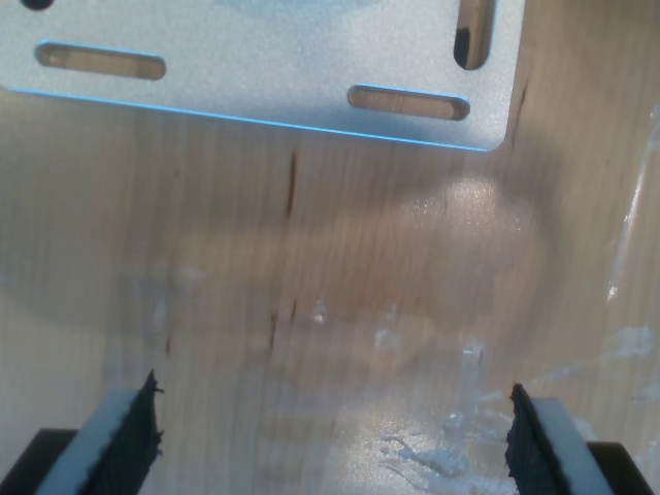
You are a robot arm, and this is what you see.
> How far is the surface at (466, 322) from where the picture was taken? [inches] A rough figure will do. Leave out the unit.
7
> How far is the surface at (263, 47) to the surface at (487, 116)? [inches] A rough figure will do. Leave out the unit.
2
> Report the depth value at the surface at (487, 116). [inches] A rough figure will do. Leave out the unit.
6
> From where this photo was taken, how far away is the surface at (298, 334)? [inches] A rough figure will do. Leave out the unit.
7
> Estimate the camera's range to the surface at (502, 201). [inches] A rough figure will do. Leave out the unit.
7
